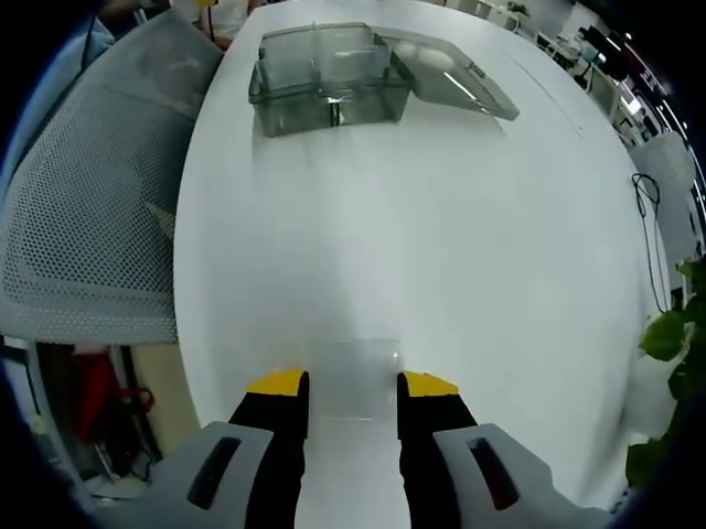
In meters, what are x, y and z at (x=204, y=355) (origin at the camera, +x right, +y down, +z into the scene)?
(-0.094, 0.054, 0.119)

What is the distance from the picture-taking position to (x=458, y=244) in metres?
0.14

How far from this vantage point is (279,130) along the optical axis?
148mm

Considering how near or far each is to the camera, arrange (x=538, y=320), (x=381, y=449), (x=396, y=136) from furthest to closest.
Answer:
(x=396, y=136) > (x=538, y=320) > (x=381, y=449)

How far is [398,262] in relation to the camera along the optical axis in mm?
137

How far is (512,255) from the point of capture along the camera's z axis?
0.14 metres

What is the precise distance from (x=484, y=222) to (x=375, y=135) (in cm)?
10.5

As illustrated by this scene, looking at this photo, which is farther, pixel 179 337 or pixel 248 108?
pixel 248 108

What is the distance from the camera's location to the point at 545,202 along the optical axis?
0.16 meters

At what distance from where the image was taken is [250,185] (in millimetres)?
146

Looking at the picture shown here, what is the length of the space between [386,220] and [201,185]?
0.471ft

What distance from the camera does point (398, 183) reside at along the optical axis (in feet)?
0.49

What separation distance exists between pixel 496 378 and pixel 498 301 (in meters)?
0.05

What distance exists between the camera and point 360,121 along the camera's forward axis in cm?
15.6

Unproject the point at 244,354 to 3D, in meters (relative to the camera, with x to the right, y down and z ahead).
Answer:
(-0.064, 0.050, 0.121)

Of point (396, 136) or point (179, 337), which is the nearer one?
point (179, 337)

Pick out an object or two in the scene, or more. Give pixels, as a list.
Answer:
- faint clear sheet (353, 381)
- grey mesh chair (100, 197)

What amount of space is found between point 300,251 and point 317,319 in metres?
0.04
